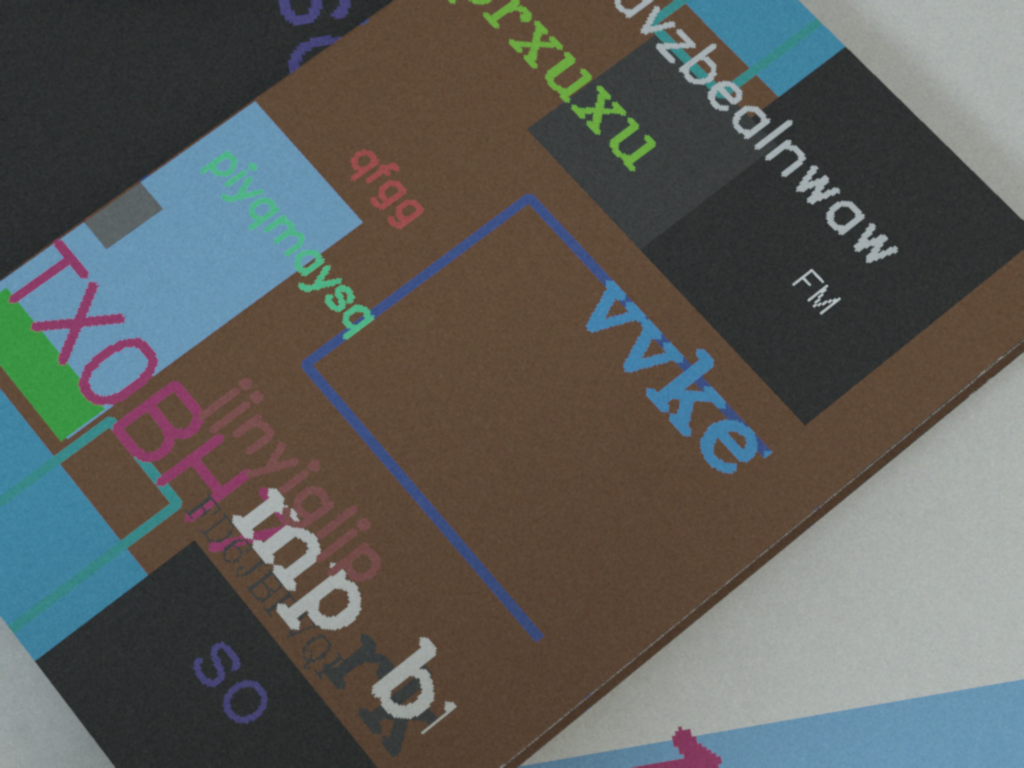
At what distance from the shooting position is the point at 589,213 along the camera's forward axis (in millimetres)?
405

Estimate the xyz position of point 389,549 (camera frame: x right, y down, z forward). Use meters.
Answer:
(-0.021, 0.029, 0.381)

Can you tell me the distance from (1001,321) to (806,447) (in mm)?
44

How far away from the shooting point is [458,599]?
37.8cm

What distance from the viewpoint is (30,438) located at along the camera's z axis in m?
0.390

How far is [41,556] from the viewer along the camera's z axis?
0.382 meters

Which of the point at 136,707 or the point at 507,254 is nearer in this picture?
the point at 136,707

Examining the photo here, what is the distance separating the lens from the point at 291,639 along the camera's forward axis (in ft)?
1.232

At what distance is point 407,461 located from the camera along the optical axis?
387 mm

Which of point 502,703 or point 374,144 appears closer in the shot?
point 502,703

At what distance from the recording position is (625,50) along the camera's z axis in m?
0.417

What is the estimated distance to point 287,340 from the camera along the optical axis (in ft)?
1.300

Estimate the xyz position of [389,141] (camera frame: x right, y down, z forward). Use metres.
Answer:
(-0.023, -0.046, 0.411)

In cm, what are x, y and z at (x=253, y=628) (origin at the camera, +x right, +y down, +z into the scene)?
(-4.4, 4.2, 37.6)

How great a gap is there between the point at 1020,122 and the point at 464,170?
0.109m

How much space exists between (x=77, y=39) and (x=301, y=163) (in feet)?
0.194

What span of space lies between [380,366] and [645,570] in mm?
61

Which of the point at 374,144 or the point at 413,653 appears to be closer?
the point at 413,653

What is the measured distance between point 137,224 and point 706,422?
0.366ft

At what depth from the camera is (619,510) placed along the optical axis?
1.257ft

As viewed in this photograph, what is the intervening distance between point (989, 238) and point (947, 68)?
1.73 inches
